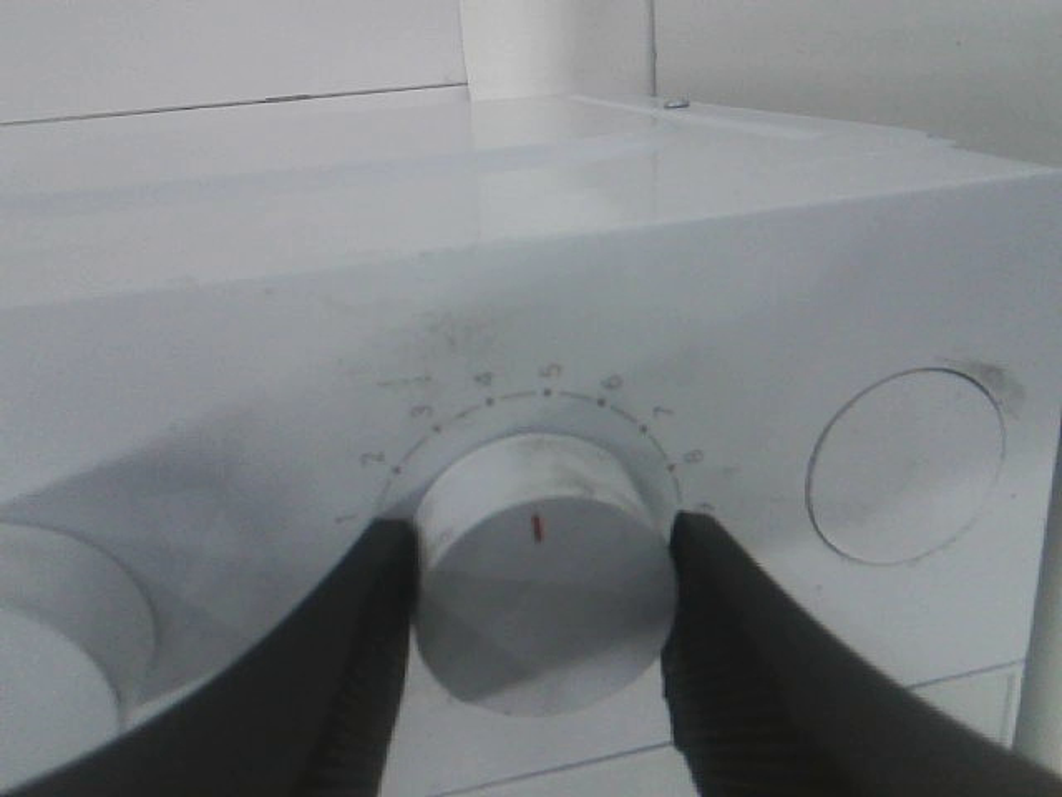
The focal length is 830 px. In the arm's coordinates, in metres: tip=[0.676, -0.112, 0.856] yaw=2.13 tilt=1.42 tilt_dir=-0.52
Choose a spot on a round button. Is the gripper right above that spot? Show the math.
Round button: pixel (905, 467)
Spot straight below the gripper: (532, 582)
Offset right in the picture ≈ -0.011 m (measured parallel to the ground, though from here the point appears right of the landing spot)
Offset up in the picture ≈ 0.000 m
Picture right, in the arm's axes = (cos(yaw), sin(yaw)) = (cos(2.13), sin(2.13)) = (-0.531, 0.848)
Picture up, in the arm's axes = (-sin(yaw), cos(yaw)) = (-0.848, -0.531)
Move = offset right × picture right + offset up × picture up = -0.011 × (-0.531, 0.848) + 0.000 × (-0.848, -0.531) = (0.006, -0.009) m
New position = tip + move = (0.676, -0.112) + (0.006, -0.009) = (0.682, -0.121) m
Length of the move = √(0.006² + (-0.009)²) = 0.011 m
Lined up (within 0.02 m)? 0.011 < 0.02, so yes
